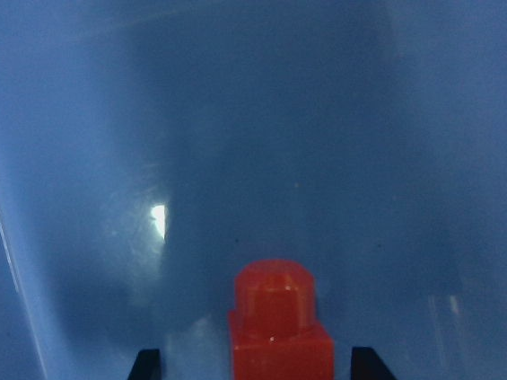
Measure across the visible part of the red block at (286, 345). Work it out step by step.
Physical size ≈ 3.1 cm
Opposite edges: (232, 349), (332, 343)
Apparent size = sqrt((332 - 232)^2 + (349 - 343)^2) = 100 px
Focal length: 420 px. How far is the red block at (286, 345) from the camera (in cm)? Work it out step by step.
Depth = focal length * physical size / apparent size = 420 * 3.1 / 100 = 13.0 cm
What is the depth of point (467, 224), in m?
0.156
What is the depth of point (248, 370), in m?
0.129
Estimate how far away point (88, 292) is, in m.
0.152
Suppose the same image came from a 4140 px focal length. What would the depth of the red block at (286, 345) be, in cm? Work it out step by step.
Depth = focal length * physical size / apparent size = 4140 * 3.1 / 100 = 128.3 cm
